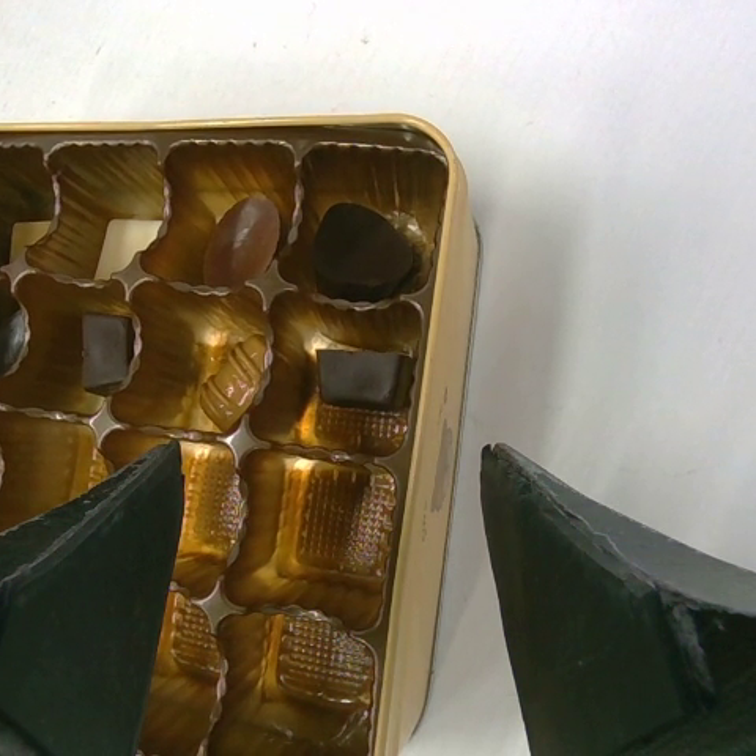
**Question:** Would it be wrong to say the part of the partly gold tin located at (68,211) is in the right half of the picture?
**Answer:** yes

**Question:** If the left and right halves of the photo were swapped, would the part of the partly gold tin located at (68,211) end up in the right half?
**Answer:** yes

